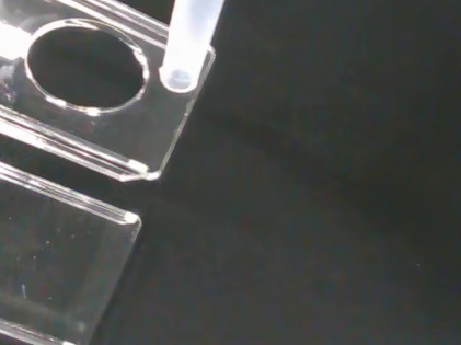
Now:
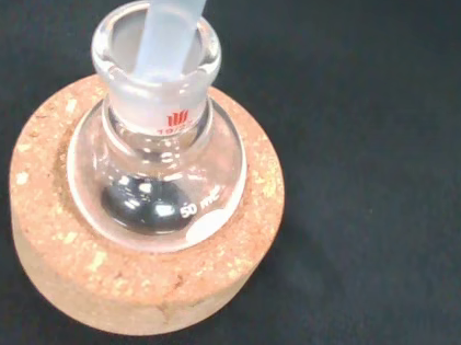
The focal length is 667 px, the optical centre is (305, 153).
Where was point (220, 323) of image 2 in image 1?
out of view
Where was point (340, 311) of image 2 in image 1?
out of view
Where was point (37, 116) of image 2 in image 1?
out of view
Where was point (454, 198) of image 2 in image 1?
out of view
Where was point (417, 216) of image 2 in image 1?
out of view
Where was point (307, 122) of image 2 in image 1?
out of view
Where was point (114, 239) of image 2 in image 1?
out of view
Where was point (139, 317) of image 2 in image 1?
out of view
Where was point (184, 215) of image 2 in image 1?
out of view
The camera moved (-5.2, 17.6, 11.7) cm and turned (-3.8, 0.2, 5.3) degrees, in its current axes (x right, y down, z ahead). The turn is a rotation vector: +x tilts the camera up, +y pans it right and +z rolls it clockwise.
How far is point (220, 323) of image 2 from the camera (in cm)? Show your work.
In image 1: out of view, so can't triangulate
Depth ≈ 20.8 cm
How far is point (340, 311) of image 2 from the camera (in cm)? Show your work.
In image 1: out of view, so can't triangulate
Depth ≈ 22.4 cm
